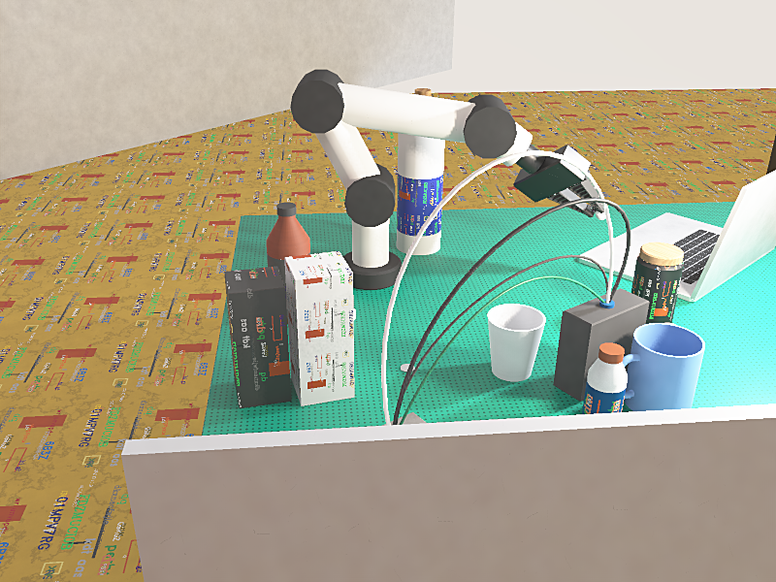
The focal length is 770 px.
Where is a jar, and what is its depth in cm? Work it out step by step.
Location: (659, 279)
Edge pixels: (634, 280), (678, 287)
Apparent size = sqrt((678 - 634)^2 + (287 - 280)^2) = 45 px
Physical size ≈ 6.9 cm
Depth = focal length * physical size / apparent size = 770 * 6.9 / 45 = 118.1 cm
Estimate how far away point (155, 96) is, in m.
4.278
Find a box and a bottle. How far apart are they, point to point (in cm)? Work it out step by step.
Box: pixel (258, 336), depth ≈ 100.6 cm
Bottle: pixel (606, 381), depth ≈ 95.8 cm
Offset in the image plane ≈ 44.3 cm
Depth offset = 100.6 - 95.8 = 4.8 cm
Straight-line distance = sqrt(offset in the image plane^2 + depth offset^2) = sqrt(44.3^2 + 4.8^2) = 44.6 cm
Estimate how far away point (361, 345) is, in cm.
120.1
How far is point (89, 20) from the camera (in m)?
3.858
